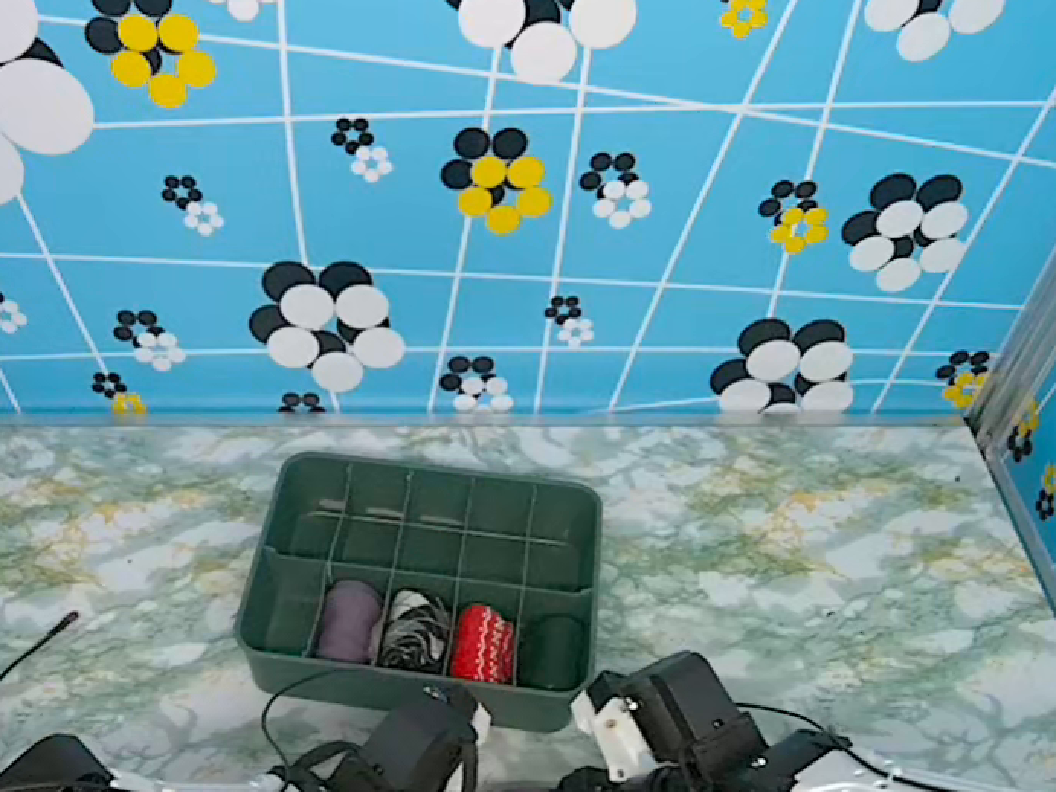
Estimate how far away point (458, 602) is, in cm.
99.8
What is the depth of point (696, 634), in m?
1.054
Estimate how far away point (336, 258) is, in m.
1.122
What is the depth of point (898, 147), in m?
1.012
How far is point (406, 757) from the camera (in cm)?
73.0
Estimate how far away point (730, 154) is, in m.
1.026
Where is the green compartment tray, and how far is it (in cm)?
(475, 582), 100.8 cm
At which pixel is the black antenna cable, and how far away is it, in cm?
(67, 620), 106.2 cm
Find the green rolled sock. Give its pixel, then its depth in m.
(550, 635), 0.987 m
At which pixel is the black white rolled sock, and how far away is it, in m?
(415, 627), 0.978 m
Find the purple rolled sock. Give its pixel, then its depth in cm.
(351, 606), 99.8 cm
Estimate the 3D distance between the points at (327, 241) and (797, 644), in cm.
59.2
